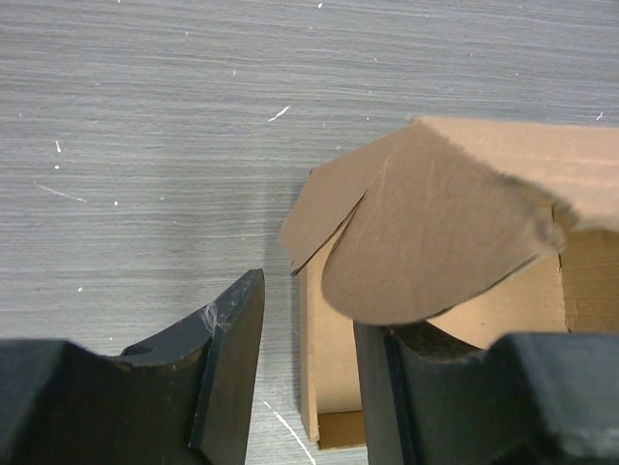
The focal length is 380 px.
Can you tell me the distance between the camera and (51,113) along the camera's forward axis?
12.28 inches

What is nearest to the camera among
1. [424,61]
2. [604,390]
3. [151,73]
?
[604,390]

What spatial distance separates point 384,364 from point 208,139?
29.0cm

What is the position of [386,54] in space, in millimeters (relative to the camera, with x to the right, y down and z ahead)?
(75, -176, 371)

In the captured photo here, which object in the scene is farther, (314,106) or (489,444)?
(314,106)

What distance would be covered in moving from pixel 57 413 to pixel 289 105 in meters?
0.339

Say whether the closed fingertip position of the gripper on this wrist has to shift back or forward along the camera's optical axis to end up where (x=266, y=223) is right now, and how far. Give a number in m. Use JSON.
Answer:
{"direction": "forward", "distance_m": 0.176}

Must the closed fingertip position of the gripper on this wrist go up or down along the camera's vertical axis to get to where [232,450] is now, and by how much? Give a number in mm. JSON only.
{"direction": "down", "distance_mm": 37}

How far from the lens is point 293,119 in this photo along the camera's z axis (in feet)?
1.132

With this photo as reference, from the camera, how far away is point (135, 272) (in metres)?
0.302

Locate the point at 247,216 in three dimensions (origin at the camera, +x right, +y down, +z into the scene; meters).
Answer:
(-0.054, -0.015, 0.324)

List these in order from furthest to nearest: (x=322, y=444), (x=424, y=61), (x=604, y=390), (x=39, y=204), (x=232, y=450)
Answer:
(x=424, y=61), (x=39, y=204), (x=322, y=444), (x=232, y=450), (x=604, y=390)

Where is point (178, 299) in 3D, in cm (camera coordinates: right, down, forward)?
(-10.6, 5.3, 30.4)

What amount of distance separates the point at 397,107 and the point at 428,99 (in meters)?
0.035

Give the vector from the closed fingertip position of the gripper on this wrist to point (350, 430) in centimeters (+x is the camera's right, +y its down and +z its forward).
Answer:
(3.2, 12.8, 12.9)

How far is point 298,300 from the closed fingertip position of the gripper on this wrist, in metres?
0.174

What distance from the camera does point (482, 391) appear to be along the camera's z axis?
45mm

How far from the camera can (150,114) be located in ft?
1.066

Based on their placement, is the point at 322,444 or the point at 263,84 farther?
the point at 263,84

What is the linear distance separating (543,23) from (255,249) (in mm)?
395

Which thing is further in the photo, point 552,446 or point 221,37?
point 221,37

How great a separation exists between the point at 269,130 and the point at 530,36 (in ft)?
1.001

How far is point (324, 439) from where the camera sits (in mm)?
265

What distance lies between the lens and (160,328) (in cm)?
29.9

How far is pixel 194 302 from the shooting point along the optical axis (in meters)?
0.306

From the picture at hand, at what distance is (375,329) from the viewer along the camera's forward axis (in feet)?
0.319

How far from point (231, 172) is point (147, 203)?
0.243 ft
